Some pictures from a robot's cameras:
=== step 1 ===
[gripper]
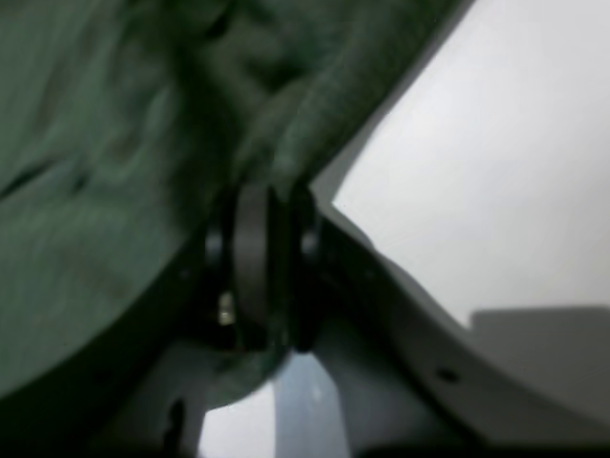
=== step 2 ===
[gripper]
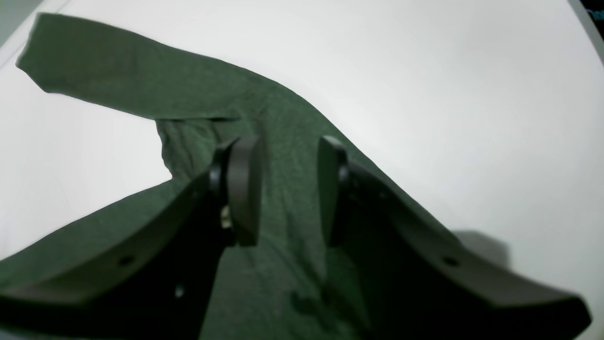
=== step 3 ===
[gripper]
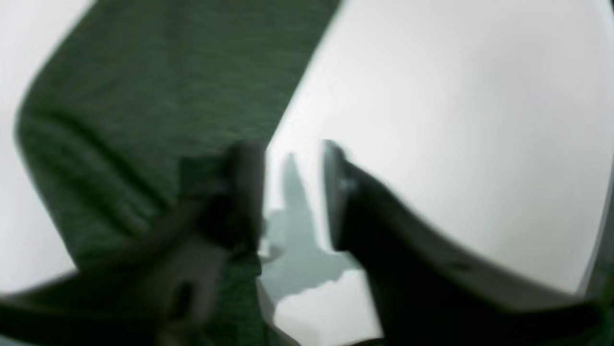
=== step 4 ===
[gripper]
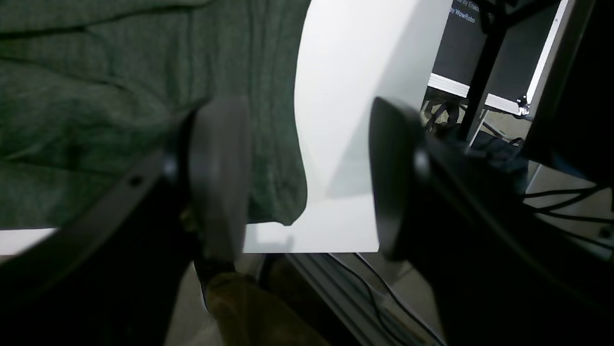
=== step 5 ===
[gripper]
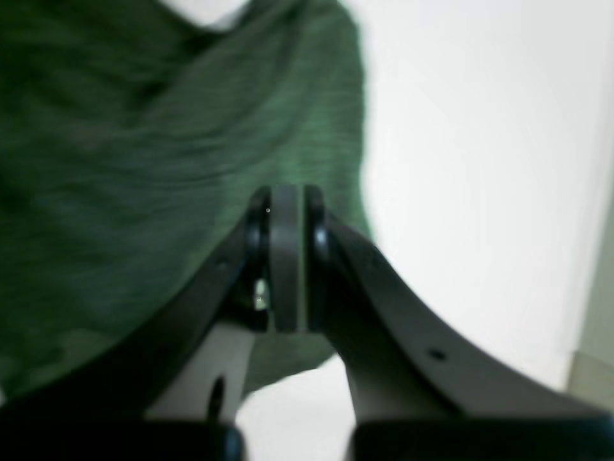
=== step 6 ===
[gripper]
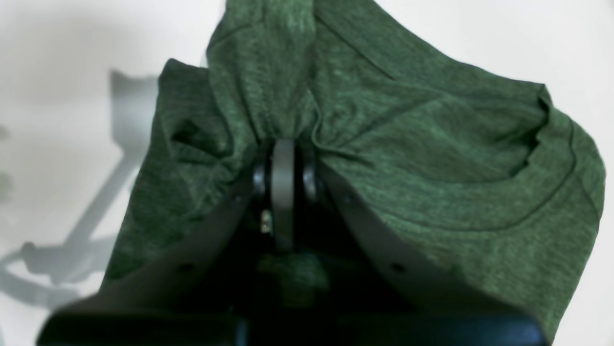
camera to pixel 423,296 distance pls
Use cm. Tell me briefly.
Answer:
Along the camera's viewing axis, pixel 423,296 is 4.9 cm out.
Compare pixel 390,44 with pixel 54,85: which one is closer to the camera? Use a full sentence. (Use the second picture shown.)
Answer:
Measured from the camera, the closer of pixel 390,44 and pixel 54,85 is pixel 390,44.
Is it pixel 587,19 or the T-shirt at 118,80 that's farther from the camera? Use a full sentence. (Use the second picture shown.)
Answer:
Seen from the camera, of pixel 587,19 and the T-shirt at 118,80 the further one is the T-shirt at 118,80.
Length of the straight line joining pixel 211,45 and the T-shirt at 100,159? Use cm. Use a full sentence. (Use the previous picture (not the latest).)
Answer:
Pixel 211,45 and the T-shirt at 100,159 sit about 7.7 cm from each other.
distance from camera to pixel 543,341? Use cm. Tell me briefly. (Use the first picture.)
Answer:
Pixel 543,341 has a depth from the camera of 9.1 cm.
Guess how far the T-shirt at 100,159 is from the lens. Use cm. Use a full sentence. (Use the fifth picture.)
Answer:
From where the picture was taken, the T-shirt at 100,159 is about 16.4 cm away.
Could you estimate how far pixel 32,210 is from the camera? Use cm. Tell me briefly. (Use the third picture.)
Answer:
Pixel 32,210 is at a depth of 12.1 cm.
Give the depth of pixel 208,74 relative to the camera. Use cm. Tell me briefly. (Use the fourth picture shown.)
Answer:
Pixel 208,74 lies at roughly 21.2 cm from the camera.
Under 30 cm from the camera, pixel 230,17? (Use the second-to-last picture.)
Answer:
yes
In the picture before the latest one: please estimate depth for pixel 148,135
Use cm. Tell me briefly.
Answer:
From the lens, pixel 148,135 is about 17.2 cm away.
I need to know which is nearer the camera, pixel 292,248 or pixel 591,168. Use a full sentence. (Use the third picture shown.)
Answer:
Comparing pixel 292,248 and pixel 591,168, the smaller distance from the camera belongs to pixel 292,248.
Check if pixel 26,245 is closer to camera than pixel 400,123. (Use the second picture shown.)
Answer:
no
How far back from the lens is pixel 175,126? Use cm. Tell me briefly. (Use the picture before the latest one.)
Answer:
The distance from the camera to pixel 175,126 is 17.7 cm.
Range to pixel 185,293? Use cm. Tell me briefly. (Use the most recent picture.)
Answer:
The camera is separated from pixel 185,293 by 4.8 cm.
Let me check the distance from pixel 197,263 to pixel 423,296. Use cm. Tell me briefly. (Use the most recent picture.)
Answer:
The estimated distance from pixel 423,296 to pixel 197,263 is 4.6 cm.
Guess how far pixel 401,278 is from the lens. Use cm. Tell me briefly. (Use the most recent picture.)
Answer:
In camera coordinates, pixel 401,278 has a depth of 5.4 cm.
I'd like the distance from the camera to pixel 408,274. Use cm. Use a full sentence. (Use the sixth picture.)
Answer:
From where the picture was taken, pixel 408,274 is about 5.5 cm away.
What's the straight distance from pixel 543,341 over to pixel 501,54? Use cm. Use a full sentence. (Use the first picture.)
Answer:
The actual distance between pixel 543,341 and pixel 501,54 is close to 6.6 cm.
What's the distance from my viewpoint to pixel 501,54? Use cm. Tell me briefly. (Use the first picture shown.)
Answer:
Along the camera's viewing axis, pixel 501,54 is 9.2 cm out.
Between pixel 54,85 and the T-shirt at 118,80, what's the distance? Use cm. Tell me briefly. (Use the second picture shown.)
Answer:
Straight-line distance, pixel 54,85 to the T-shirt at 118,80: 13.1 cm.
